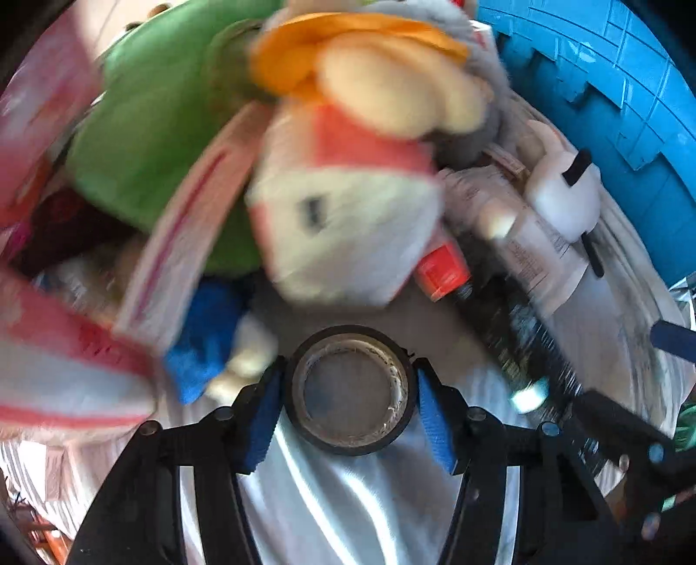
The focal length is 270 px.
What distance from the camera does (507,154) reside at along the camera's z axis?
15.6cm

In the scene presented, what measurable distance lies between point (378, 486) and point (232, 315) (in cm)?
9.5

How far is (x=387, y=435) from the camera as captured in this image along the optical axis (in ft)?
0.312

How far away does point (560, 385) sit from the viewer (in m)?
0.089

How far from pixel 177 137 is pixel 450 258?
124mm

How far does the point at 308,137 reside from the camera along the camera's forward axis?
6.3 centimetres

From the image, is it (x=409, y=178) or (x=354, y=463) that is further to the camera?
(x=354, y=463)

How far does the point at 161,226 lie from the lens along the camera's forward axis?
0.068 m

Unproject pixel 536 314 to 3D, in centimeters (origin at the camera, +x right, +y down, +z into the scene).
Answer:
(8.9, 1.0, 10.3)

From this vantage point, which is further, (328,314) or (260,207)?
(328,314)

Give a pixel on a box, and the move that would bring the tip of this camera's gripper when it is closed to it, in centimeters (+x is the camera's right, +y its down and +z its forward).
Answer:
[348, 217], offset (0.1, -5.7, -5.4)

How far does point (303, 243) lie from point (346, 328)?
41mm

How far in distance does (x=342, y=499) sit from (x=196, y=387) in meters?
0.078

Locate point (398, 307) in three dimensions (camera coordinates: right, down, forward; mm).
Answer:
(24, 6, 126)

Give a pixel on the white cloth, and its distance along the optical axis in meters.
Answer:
(331, 500), 0.087 meters

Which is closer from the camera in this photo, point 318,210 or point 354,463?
point 318,210

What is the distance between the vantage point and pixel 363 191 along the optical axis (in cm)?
7.0

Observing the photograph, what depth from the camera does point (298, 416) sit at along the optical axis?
9.3 cm

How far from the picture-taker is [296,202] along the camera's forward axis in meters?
0.072
